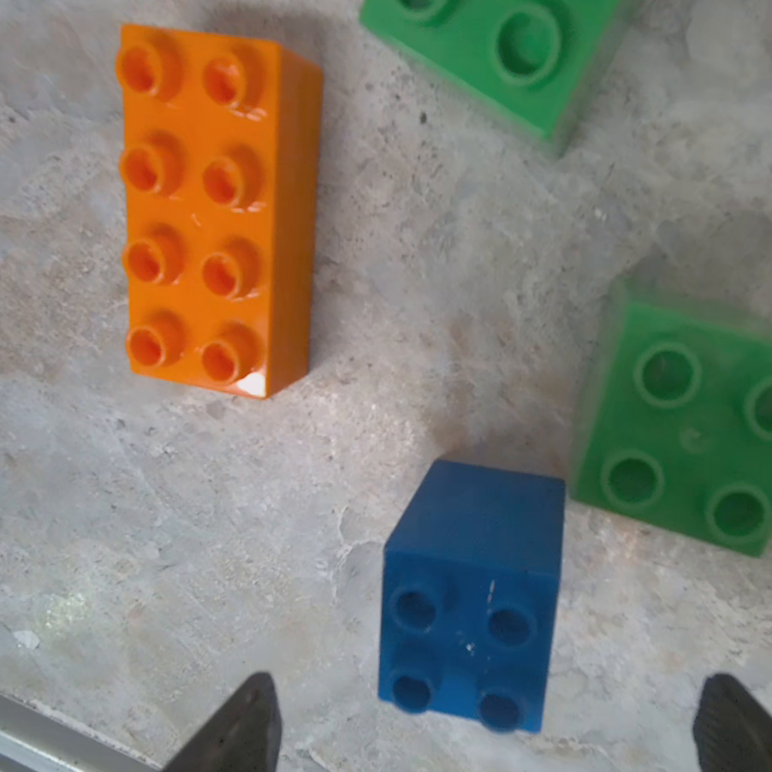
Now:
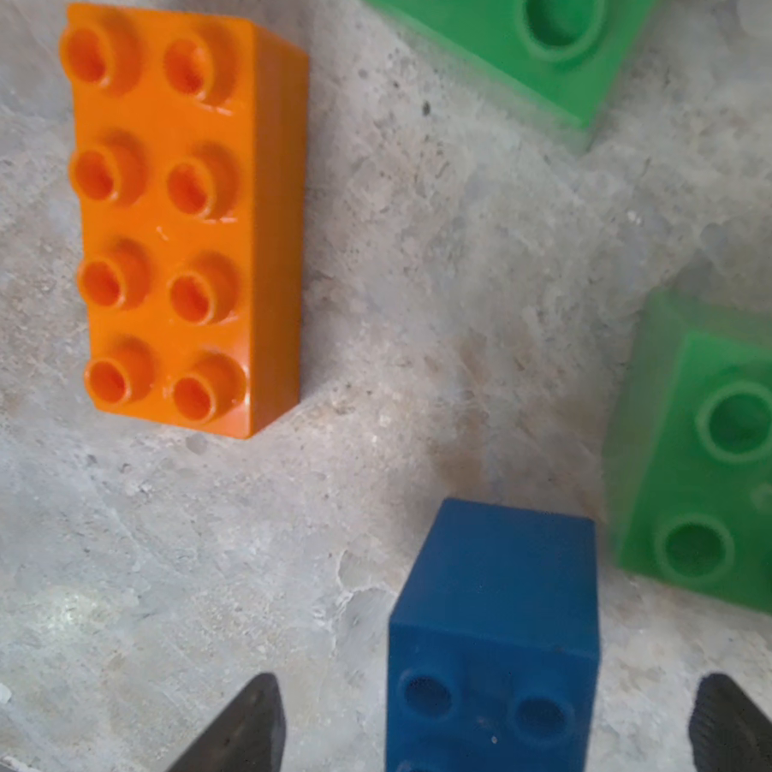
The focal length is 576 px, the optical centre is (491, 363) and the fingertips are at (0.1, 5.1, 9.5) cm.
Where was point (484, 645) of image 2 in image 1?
[464, 568]
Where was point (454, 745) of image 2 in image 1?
[437, 654]
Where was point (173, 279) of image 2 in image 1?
[205, 259]
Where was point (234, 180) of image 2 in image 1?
[259, 175]
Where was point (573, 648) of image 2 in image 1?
[538, 571]
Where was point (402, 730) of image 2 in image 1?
[393, 640]
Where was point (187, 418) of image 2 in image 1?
[213, 380]
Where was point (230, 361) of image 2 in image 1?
[251, 331]
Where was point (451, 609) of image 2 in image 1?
[436, 538]
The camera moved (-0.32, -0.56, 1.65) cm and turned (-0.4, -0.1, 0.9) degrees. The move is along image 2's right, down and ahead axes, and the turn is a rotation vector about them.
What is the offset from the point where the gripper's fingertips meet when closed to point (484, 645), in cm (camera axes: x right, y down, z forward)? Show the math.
Same point in image 1: (464, 568)
Lens distortion: small
Without the rotation = (464, 568) rotated by (0.4, 0.1, -0.9) degrees = (468, 564)
Shift in y = 564 − 645 = -81 px
Pixels from centre = 564 − 363 = 201 px
Depth = (focal length × move down − pixels from centre × move ahead) ÷ shift = (576 × (-0.56) − 201 × 1.65) ÷ (-81) = (-322.56 − 331.65) ÷ (-81) = -654.21 ÷ (-81) = 8.1 cm
Right of the camera ≈ -0.1 cm
Down from the camera ≈ 3.7 cm
From the fingertips = (right, down, depth) − fingertips = (-0.1, 3.7, 8.1) − (0.1, 5.1, 9.5) = (-0.2, -1.4, -1.4) cm
Would the fingertips close on that exact spot? no
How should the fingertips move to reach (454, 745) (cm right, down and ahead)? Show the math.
Same point in image 1: (437, 654)
Lens distortion: small
Without the rotation = (437, 654) rotated by (0.4, 0.1, -0.9) degrees = (443, 650)
Shift in y = 650 − 745 = -95 px
Pixels from centre = 650 − 363 = 287 px
Depth = (focal length × move down − pixels from centre × move ahead) ÷ shift = (576 × (-0.56) − 287 × 1.65) ÷ (-95) = (-322.56 − 473.55) ÷ (-95) = -796.11 ÷ (-95) = 8.4 cm
Right of the camera ≈ -0.5 cm
Down from the camera ≈ 5.2 cm
From the fingertips = (right, down, depth) − fingertips = (-0.5, 5.2, 8.4) − (0.1, 5.1, 9.5) = (-0.6, 0.1, -1.1) cm
Would the fingertips close on that exact spot? yes
